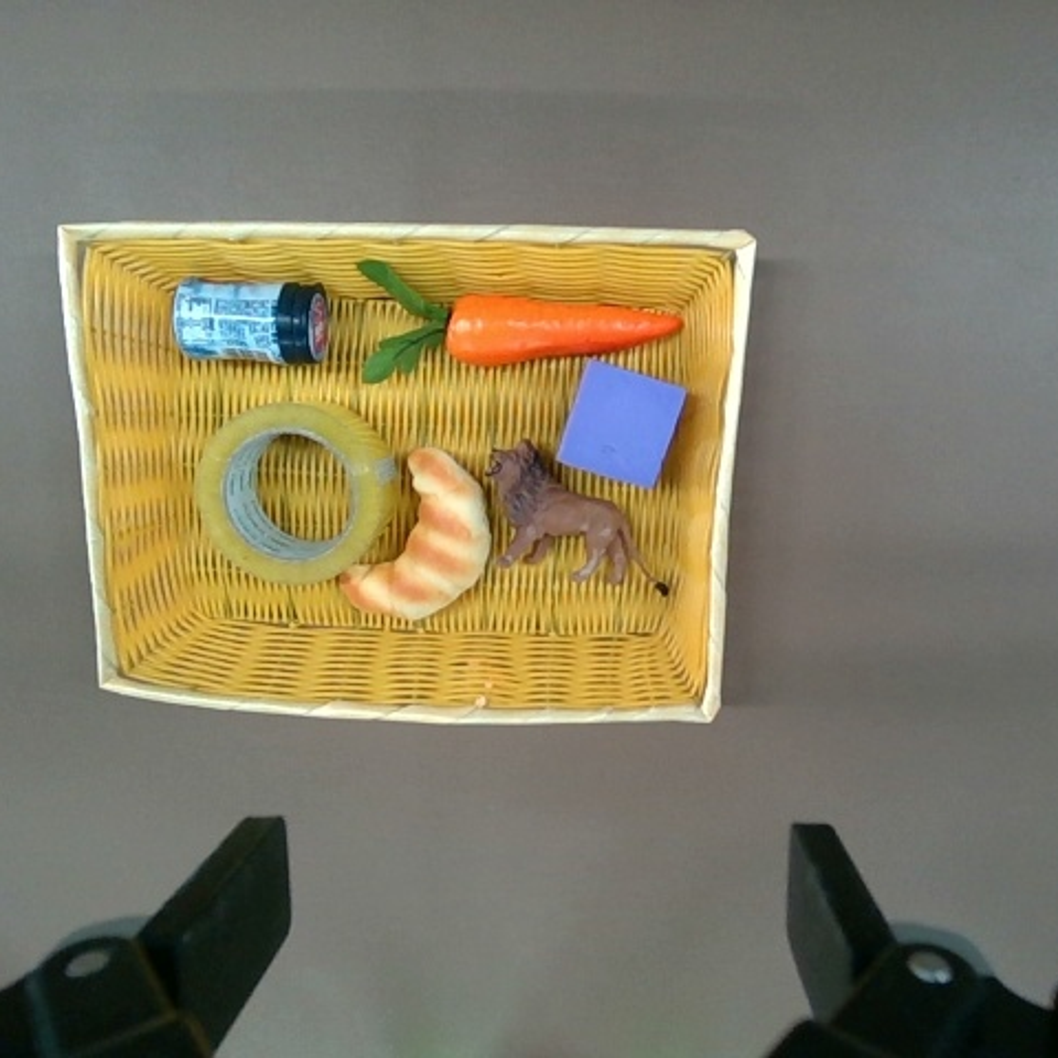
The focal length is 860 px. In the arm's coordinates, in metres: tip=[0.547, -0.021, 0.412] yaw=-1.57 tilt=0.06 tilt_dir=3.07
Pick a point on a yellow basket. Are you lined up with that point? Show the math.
Yellow basket: pixel (536, 649)
Going straight down, the gripper lands at: (582, 519)
Error right in the picture ≈ -0.032 m
Error up in the picture ≈ -0.091 m
Picture right, in the arm's axes = (cos(yaw), sin(yaw)) = (cos(-1.57), sin(-1.57)) = (0.001, -1.000)
Picture up, in the arm's axes = (-sin(yaw), cos(yaw)) = (1.000, 0.001)
Move = error right · picture right + error up · picture up = -0.032 · (0.001, -1.000) + (-0.091) · (1.000, 0.001) = (-0.091, 0.032) m
Goal = tip + move = (0.547, -0.021) + (-0.091, 0.032) = (0.456, 0.011) m
Length of the move = √((-0.091)² + 0.032²) = 0.096 m
Lined up (within 0.02 m)? 0.096 ≥ 0.02, so no
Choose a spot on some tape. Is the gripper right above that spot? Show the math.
Tape: pixel (241, 530)
Going straight down, the gripper lands at: (582, 519)
Error right in the picture ≈ -0.209 m
Error up in the picture ≈ -0.003 m
Picture right, in the arm's axes = (cos(yaw), sin(yaw)) = (cos(-1.57), sin(-1.57)) = (0.001, -1.000)
Picture up, in the arm's axes = (-sin(yaw), cos(yaw)) = (1.000, 0.001)
Move = error right · picture right + error up · picture up = -0.209 · (0.001, -1.000) + (-0.003) · (1.000, 0.001) = (-0.003, 0.209) m
Goal = tip + move = (0.547, -0.021) + (-0.003, 0.209) = (0.544, 0.188) m
Length of the move = √((-0.003)² + 0.209²) = 0.209 m
Lined up (within 0.02 m)? 0.209 ≥ 0.02, so no
